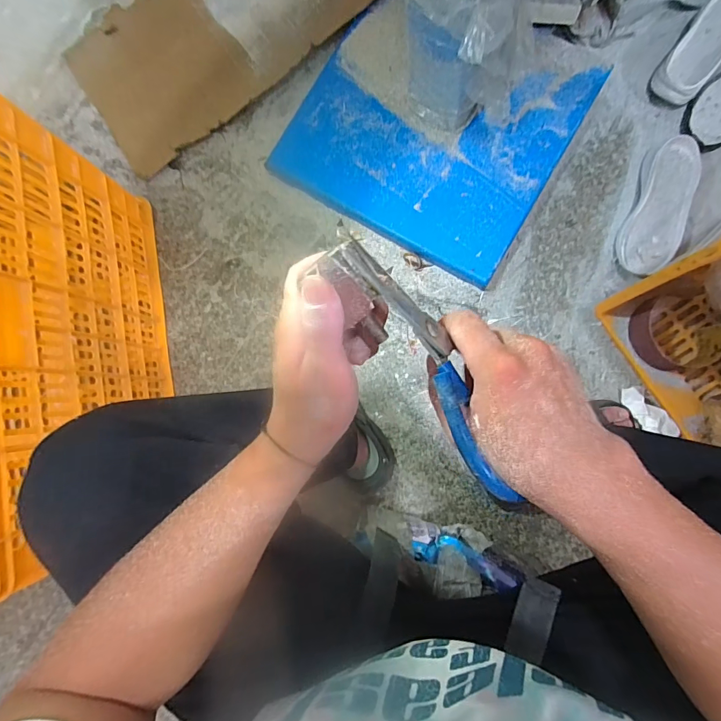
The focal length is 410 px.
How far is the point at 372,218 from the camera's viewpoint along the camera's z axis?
805mm

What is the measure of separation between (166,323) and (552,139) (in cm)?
83.8

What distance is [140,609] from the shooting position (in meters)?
0.267

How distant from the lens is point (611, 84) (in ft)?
2.565

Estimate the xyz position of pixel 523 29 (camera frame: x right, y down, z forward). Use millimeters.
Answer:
(224, -450, 550)

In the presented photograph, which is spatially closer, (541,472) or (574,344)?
(541,472)

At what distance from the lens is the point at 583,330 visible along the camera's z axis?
0.767 metres

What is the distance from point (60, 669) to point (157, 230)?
83.3cm

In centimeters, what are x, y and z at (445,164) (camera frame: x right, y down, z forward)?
(16.7, -37.6, 78.3)

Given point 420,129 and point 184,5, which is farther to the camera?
point 184,5

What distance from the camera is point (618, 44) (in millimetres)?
791

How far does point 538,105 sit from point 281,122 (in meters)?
0.516

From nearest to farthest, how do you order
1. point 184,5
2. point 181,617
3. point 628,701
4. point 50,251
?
point 181,617 < point 628,701 < point 50,251 < point 184,5

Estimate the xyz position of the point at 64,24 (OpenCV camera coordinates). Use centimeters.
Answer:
(-61.2, -70.3, 91.4)

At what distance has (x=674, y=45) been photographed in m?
0.780

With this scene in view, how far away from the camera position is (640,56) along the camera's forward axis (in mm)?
786

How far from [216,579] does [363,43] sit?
0.939m

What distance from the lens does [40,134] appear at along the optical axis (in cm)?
65.6

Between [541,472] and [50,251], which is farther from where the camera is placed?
[50,251]

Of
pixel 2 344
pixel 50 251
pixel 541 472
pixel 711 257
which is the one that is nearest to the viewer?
pixel 541 472

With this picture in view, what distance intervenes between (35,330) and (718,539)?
29.68 inches

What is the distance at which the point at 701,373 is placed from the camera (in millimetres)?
723

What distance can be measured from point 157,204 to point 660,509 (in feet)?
3.271
